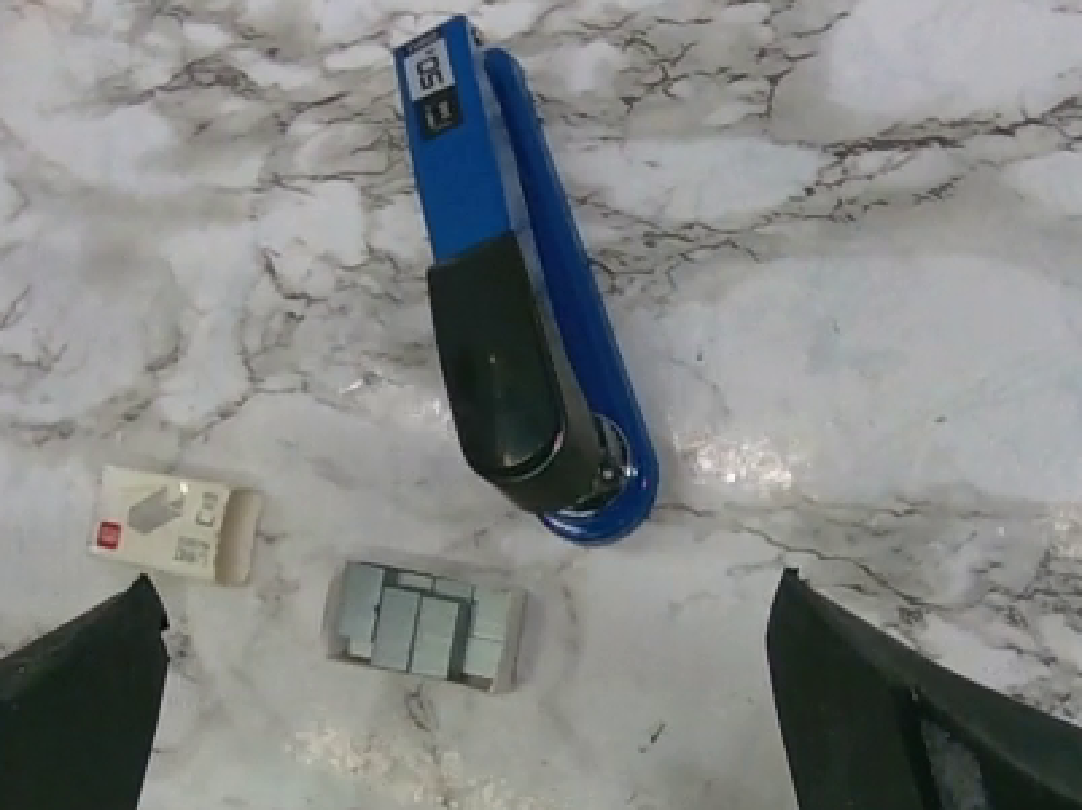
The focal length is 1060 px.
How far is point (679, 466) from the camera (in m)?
0.288
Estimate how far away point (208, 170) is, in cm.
36.8
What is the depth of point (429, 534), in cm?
31.5
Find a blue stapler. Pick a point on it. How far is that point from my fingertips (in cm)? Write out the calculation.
Where the fingertips would meet: at (464, 619), depth ≈ 14.9 cm
Blue stapler: at (539, 391), depth ≈ 24.1 cm
Forward = object depth - fingertip depth = 24.1 - 14.9 = 9.2 cm
Right of the fingertips ≈ 1.3 cm
Down from the fingertips ≈ -4.0 cm
Distance = √(forward² + right² + down²) = √(9.2² + 1.3² + (-4.0)²) = 10.1 cm
